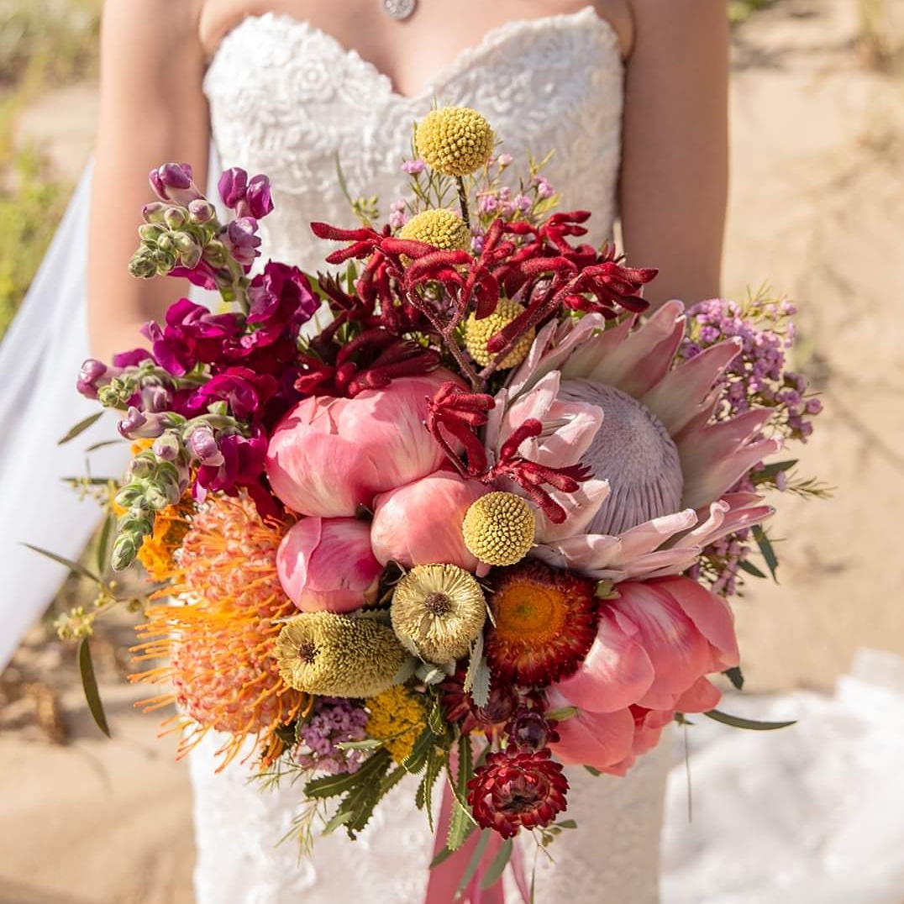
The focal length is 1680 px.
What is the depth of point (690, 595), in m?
0.828
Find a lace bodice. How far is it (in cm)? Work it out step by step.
Location: (370, 122)
Endpoints: (215, 129), (620, 100)
Apparent size = √((620 − 215)² + (129 − 100)²) = 406 px
Physical size ≈ 28.1 cm
Depth = focal length × physical size ÷ apparent size = 1680 × 28.1 ÷ 406 = 116.3 cm
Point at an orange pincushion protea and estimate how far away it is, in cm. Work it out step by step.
Location: (223, 633)
Endpoints: (221, 766), (223, 498)
Apparent size = √((223 − 221)² + (766 − 498)²) = 268 px
Physical size ≈ 13.6 cm
Depth = focal length × physical size ÷ apparent size = 1680 × 13.6 ÷ 268 = 85.3 cm
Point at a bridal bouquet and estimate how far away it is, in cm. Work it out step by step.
Location: (441, 492)
Endpoints: (88, 363), (734, 633)
Apparent size = √((734 − 88)² + (633 − 363)²) = 700 px
Physical size ≈ 34.2 cm
Depth = focal length × physical size ÷ apparent size = 1680 × 34.2 ÷ 700 = 82.1 cm
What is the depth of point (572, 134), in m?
1.163
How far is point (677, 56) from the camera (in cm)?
115.7
